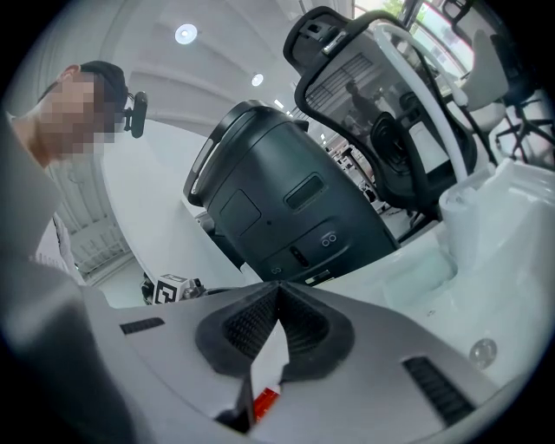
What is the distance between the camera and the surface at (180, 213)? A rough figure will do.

43 cm

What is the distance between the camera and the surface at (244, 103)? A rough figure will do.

29 cm

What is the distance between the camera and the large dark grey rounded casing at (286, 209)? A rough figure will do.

39 cm

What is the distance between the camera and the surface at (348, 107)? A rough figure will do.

34 cm

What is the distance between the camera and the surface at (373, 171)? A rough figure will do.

48 cm

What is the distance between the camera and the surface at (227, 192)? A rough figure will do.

44 cm

